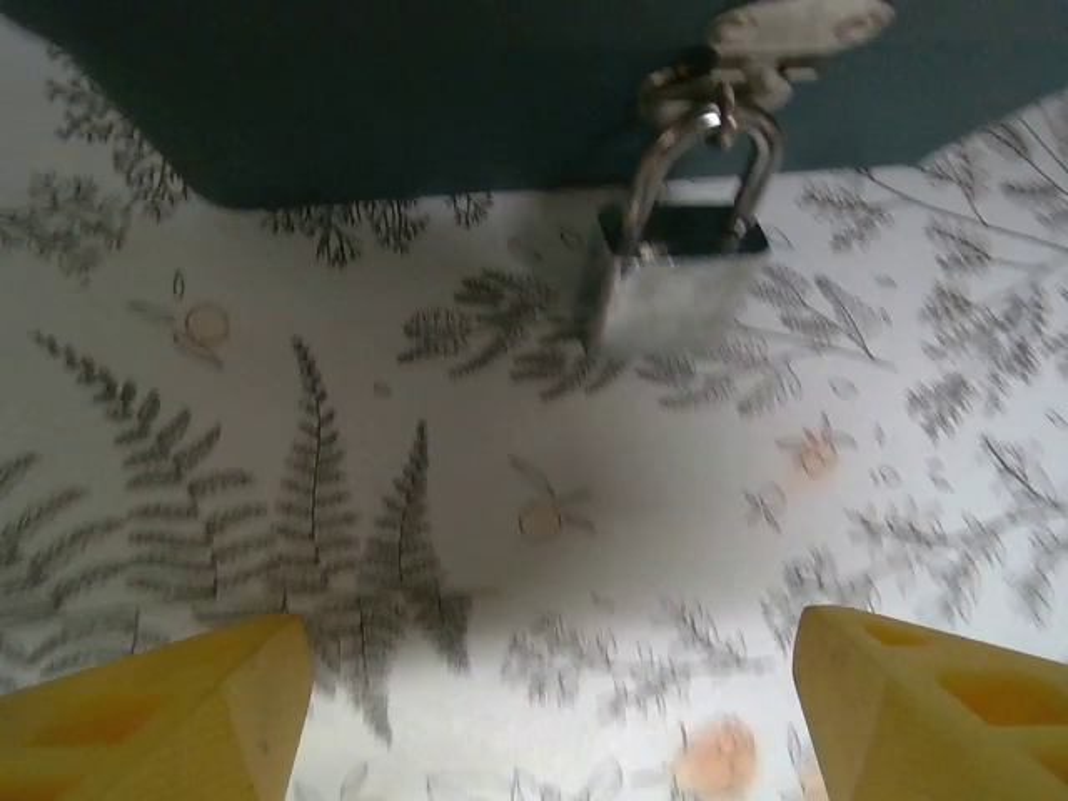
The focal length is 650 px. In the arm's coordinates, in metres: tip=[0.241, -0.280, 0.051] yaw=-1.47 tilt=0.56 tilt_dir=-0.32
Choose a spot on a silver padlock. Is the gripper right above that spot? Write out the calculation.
Silver padlock: at (676, 276)
Where the gripper would land: (504, 583)
Gap right in the picture ~ 0.025 m
Gap up in the picture ~ 0.057 m
Picture right, in the arm's axes = (cos(yaw), sin(yaw)) = (cos(-1.47), sin(-1.47)) = (0.101, -0.995)
Picture up, in the arm's axes = (-sin(yaw), cos(yaw)) = (0.995, 0.101)
Move = gap right * picture right + gap up * picture up = 0.025 * (0.101, -0.995) + 0.057 * (0.995, 0.101) = (0.059, -0.019) m
Goal = tip + move = (0.241, -0.280) + (0.059, -0.019) = (0.300, -0.299) m
Distance to move = sqrt(0.059**2 + (-0.019)**2) = 0.062 m
Lined up (within 0.02 m)? 0.062 >= 0.02, so no
